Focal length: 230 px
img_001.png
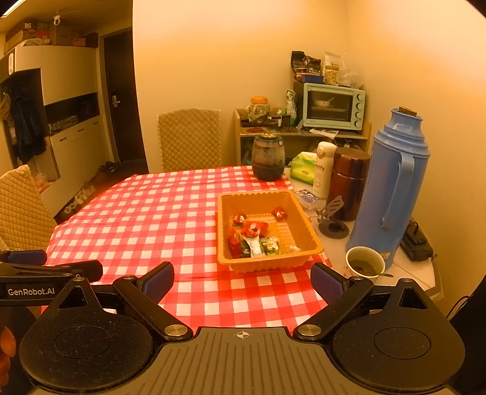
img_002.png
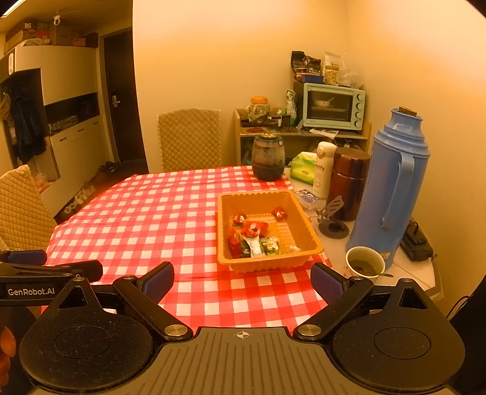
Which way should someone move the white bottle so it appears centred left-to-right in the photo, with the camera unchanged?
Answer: left
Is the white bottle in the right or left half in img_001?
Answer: right
